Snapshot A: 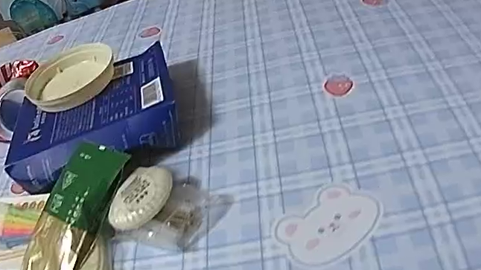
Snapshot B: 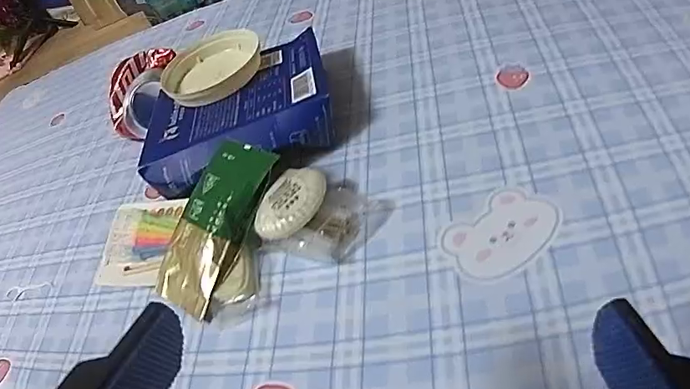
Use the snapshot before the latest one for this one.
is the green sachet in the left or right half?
left
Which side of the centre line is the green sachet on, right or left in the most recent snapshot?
left
